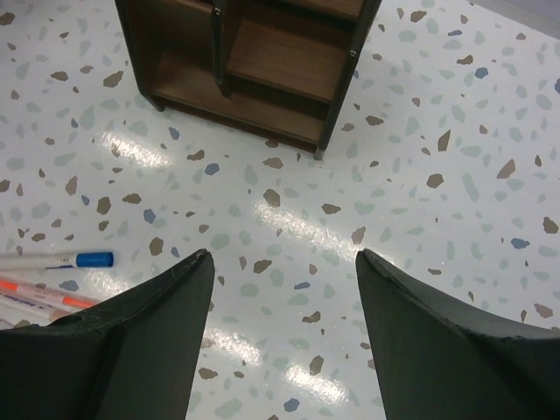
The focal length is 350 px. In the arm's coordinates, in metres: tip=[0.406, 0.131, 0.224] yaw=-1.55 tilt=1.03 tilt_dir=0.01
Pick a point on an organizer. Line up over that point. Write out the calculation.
Organizer: pixel (263, 67)
Spot straight below the gripper: (283, 264)
Gap right in the image ≈ -0.016 m
Gap up in the image ≈ 0.160 m
Image right, in the arm's axes = (cos(yaw), sin(yaw)) = (cos(-1.55), sin(-1.55)) = (0.021, -1.000)
Image up, in the arm's axes = (-sin(yaw), cos(yaw)) = (1.000, 0.021)
Move = gap right × image right + gap up × image up = -0.016 × (0.021, -1.000) + 0.160 × (1.000, 0.021) = (0.160, 0.019) m
Target = tip + move = (0.406, 0.131) + (0.160, 0.019) = (0.566, 0.150) m
Length of the move = √(0.160² + 0.019²) = 0.161 m
Lined up to begin with (within 0.02 m)? 0.161 ≥ 0.02, so no
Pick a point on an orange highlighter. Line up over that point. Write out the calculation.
Orange highlighter: pixel (53, 297)
Spot straight below the gripper: (283, 264)
Gap right in the image ≈ -0.230 m
Gap up in the image ≈ -0.033 m
Image right, in the arm's axes = (cos(yaw), sin(yaw)) = (cos(-1.55), sin(-1.55)) = (0.021, -1.000)
Image up, in the arm's axes = (-sin(yaw), cos(yaw)) = (1.000, 0.021)
Move = gap right × image right + gap up × image up = -0.230 × (0.021, -1.000) + (-0.033) × (1.000, 0.021) = (-0.038, 0.229) m
Target = tip + move = (0.406, 0.131) + (-0.038, 0.229) = (0.368, 0.360) m
Length of the move = √((-0.038)² + 0.229²) = 0.232 m
Lined up to begin with (within 0.02 m)? 0.232 ≥ 0.02, so no
